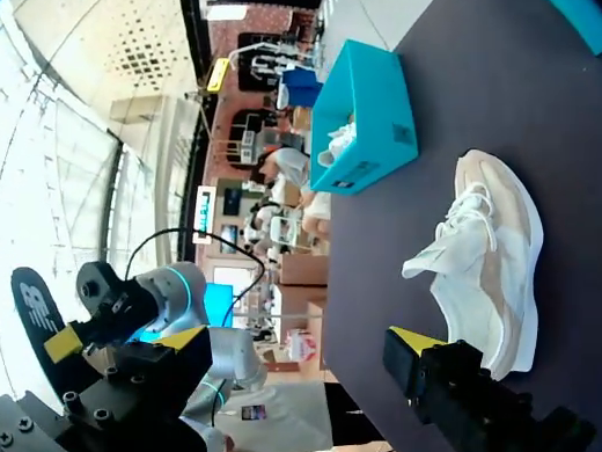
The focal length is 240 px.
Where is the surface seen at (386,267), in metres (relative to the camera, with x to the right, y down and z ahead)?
(0.200, 0.095, 0.544)

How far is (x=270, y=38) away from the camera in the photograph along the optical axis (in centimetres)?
527.2

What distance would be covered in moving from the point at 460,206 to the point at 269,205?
4.845m

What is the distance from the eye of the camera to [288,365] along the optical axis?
14.228ft

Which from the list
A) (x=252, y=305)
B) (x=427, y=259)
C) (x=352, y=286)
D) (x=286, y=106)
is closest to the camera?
(x=427, y=259)

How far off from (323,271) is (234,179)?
16.689 feet

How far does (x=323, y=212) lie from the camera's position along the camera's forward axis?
2044 mm

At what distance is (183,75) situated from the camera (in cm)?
512.3

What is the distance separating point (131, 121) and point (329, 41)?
17.370 feet

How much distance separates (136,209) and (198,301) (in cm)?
645.5

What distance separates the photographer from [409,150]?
1.414ft

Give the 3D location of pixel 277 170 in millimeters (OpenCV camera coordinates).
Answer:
(-203, -475, 2060)

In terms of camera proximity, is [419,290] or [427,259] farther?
[419,290]

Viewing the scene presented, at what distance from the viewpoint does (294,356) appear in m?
2.110

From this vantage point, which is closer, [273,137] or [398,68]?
[398,68]

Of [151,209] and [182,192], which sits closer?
[151,209]

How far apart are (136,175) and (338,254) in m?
6.445

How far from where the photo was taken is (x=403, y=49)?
0.449m

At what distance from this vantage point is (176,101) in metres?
5.488

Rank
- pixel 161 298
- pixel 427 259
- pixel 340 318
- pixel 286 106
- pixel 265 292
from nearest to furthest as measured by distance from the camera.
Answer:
pixel 427 259
pixel 161 298
pixel 340 318
pixel 286 106
pixel 265 292

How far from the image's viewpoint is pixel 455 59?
0.292 m

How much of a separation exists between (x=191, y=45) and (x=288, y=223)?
530.1 centimetres

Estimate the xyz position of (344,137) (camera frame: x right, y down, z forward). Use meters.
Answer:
(0.110, -0.226, 0.585)
